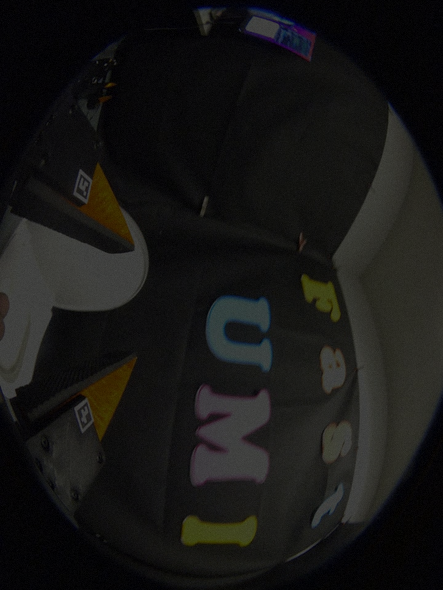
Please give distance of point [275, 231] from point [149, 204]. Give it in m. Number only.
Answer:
0.892
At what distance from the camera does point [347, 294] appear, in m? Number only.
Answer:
1.400
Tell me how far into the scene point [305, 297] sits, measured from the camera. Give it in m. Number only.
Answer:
1.130
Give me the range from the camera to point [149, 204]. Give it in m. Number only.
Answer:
1.065
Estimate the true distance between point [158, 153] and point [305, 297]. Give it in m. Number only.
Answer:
1.278
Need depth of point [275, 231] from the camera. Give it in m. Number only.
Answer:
1.150
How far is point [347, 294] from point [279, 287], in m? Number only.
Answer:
0.928
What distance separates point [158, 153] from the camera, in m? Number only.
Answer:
0.849
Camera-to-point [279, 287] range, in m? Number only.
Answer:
1.082
